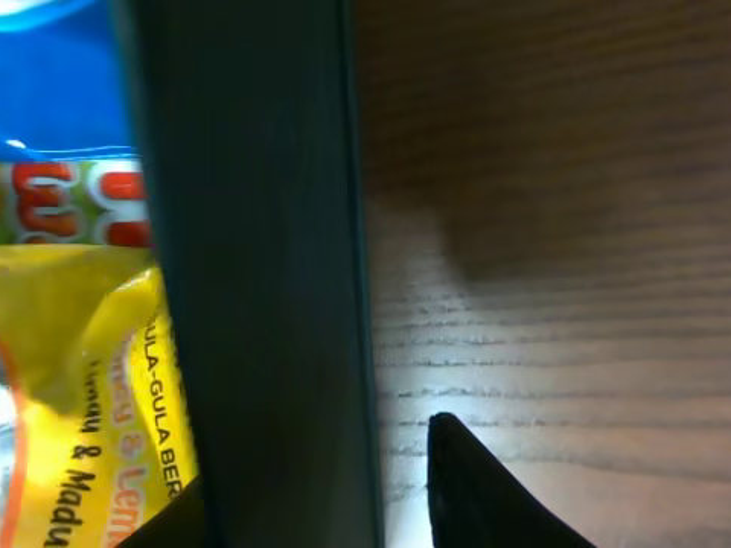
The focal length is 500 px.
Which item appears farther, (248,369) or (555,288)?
(555,288)

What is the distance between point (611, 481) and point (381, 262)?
0.271ft

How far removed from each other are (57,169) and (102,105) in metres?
0.03

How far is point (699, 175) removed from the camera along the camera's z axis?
0.10m

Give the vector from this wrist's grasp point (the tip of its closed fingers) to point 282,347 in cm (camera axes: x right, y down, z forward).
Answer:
(-0.9, -2.3, -2.1)

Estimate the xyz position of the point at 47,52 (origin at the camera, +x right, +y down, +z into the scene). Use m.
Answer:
(-0.053, -0.037, 0.079)

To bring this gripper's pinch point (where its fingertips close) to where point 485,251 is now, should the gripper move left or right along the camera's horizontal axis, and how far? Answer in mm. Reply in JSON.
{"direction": "right", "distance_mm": 32}

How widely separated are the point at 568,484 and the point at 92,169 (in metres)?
0.14

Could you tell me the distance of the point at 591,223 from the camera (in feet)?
0.37

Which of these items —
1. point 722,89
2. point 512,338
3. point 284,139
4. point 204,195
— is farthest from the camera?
point 512,338

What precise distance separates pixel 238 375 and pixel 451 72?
8.1 centimetres

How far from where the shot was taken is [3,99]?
0.280ft

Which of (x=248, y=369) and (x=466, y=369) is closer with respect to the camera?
(x=248, y=369)

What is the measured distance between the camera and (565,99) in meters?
0.11

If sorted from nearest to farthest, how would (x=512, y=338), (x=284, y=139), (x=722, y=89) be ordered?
(x=284, y=139)
(x=722, y=89)
(x=512, y=338)

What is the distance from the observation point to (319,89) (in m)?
0.09

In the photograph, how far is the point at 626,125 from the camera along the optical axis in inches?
4.13

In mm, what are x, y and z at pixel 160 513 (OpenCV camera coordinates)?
(-26, 30, 61)

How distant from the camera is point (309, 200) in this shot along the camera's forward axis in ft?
0.28

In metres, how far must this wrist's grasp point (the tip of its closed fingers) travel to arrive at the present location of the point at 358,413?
0.03

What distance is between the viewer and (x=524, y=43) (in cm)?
10.4

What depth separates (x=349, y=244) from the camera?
0.379 ft

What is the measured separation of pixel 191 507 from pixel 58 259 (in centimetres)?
6.1

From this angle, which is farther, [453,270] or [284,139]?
[453,270]

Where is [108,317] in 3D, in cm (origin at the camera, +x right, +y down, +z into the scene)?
(-5.0, 0.8, 9.4)

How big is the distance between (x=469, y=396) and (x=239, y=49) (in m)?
0.10

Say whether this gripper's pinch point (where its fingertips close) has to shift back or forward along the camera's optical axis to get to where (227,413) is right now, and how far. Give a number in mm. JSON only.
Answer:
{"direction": "back", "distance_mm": 37}
